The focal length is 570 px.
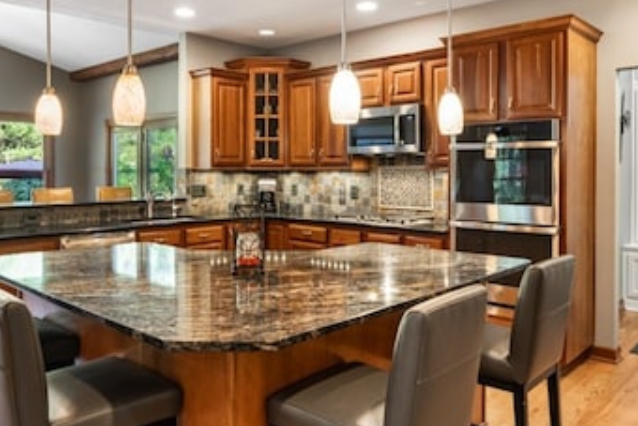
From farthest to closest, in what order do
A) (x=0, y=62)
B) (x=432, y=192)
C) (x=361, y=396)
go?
(x=0, y=62) → (x=432, y=192) → (x=361, y=396)

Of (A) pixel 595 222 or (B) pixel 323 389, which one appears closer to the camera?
(B) pixel 323 389

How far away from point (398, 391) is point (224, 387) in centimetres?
52

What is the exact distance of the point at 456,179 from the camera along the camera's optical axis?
4212 millimetres

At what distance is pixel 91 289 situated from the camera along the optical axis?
204cm

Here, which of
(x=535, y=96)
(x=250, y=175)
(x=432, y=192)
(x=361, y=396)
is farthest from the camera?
(x=250, y=175)

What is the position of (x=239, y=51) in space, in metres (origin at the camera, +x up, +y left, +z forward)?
(1.75, 0.87, 6.09)

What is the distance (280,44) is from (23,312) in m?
5.09

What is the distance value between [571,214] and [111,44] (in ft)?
19.3

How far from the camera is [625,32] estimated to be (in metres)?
3.93

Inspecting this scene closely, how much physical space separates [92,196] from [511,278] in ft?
23.1

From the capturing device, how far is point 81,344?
2.36 meters

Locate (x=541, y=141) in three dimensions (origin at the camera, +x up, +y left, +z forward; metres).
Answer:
(0.47, -1.45, 3.80)

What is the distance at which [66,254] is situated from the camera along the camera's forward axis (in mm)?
2802

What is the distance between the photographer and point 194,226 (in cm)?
519

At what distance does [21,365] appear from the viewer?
1.50 metres

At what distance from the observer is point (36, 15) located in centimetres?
649

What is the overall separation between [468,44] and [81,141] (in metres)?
6.76

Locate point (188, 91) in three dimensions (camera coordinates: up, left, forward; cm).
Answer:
(123, 132, 567)

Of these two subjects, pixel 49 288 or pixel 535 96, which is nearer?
pixel 49 288

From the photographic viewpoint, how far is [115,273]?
2369 millimetres

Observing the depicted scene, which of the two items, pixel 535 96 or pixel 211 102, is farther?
pixel 211 102

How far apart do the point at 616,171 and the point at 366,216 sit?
2.09m
